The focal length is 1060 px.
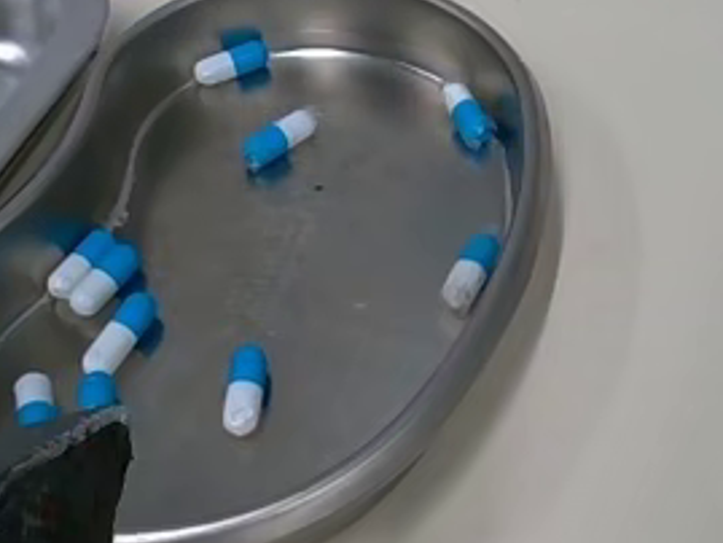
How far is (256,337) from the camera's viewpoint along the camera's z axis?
22.6 centimetres

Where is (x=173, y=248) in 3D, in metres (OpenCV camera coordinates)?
(-0.043, -0.005, 0.246)

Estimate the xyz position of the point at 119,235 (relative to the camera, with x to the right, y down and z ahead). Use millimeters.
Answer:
(-56, -8, 248)

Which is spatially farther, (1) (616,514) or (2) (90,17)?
(2) (90,17)

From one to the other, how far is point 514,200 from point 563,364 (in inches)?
1.55

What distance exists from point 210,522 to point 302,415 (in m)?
0.040

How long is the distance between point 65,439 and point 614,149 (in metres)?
0.195

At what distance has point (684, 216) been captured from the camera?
0.781 ft

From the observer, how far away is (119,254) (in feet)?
0.783

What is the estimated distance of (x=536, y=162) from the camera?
0.230 meters

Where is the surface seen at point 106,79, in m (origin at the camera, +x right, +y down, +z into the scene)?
(-0.063, -0.047, 0.267)

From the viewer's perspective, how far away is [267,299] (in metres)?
0.235

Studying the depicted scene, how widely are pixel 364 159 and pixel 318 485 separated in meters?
0.110

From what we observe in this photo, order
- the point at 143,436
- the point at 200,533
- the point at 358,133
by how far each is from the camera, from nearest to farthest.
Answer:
the point at 200,533 < the point at 143,436 < the point at 358,133

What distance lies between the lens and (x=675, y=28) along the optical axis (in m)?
0.292

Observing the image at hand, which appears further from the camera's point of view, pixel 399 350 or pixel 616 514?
pixel 399 350

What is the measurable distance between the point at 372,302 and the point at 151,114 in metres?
0.085

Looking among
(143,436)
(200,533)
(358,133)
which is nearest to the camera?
(200,533)

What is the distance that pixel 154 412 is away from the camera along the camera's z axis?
8.35 inches

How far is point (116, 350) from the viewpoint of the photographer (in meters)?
0.222

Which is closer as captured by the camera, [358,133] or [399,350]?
[399,350]

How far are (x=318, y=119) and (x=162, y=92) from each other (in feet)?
0.136

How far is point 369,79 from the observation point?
0.281 m
